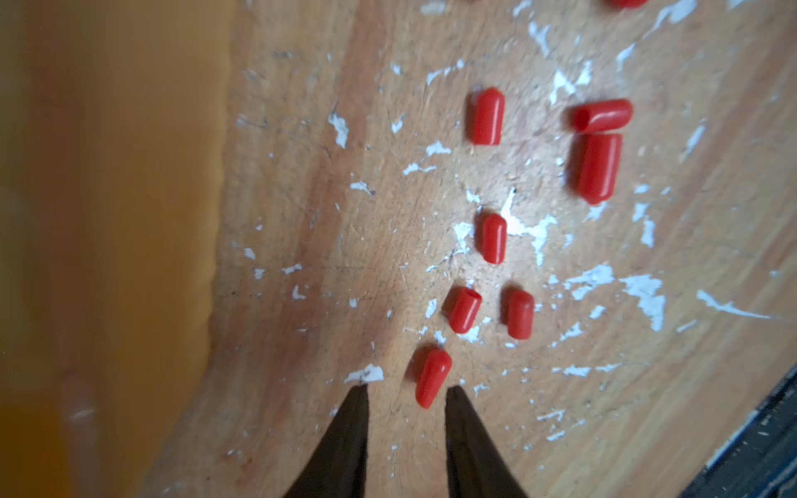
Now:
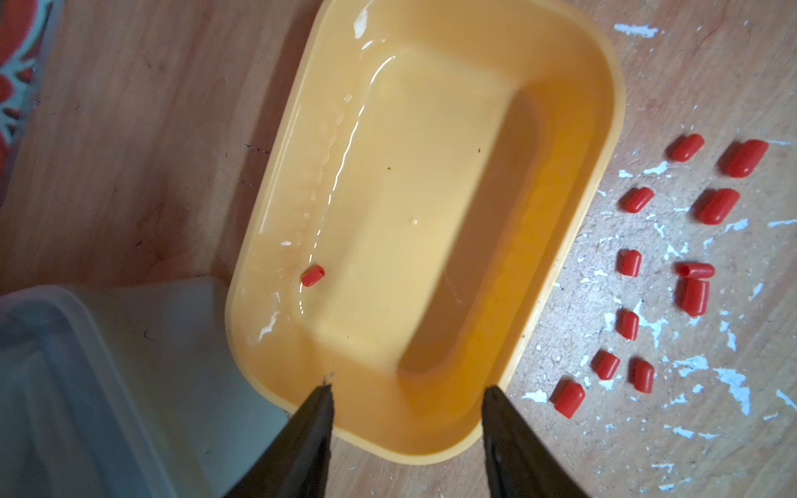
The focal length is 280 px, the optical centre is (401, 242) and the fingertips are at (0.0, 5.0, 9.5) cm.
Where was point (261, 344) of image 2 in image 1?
out of view
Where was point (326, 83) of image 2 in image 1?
out of view
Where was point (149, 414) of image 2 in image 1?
out of view
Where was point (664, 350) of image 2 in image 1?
[551, 267]
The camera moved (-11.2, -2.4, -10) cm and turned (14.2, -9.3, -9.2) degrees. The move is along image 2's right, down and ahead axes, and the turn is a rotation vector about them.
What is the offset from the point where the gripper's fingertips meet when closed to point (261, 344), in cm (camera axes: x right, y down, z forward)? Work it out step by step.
Same point in image 1: out of view, so can't triangulate
Estimated depth ≈ 18.5 cm
Right of the camera ≈ -9.3 cm
Down from the camera ≈ 6.4 cm
Offset = (right, down, depth) - fingertips = (-9.3, 6.4, 18.5) - (0.0, 5.0, 9.5) = (-9.3, 1.4, 9.0) cm
Would closing now pinch that exact spot? no
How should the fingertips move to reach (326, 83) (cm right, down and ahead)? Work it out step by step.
Same point in image 1: out of view, so can't triangulate
Estimated depth ≈ 18.0 cm
Right of the camera ≈ -4.9 cm
Down from the camera ≈ -9.6 cm
Offset = (right, down, depth) - fingertips = (-4.9, -9.6, 18.0) - (0.0, 5.0, 9.5) = (-4.9, -14.6, 8.5) cm
Would closing now pinch that exact spot? no
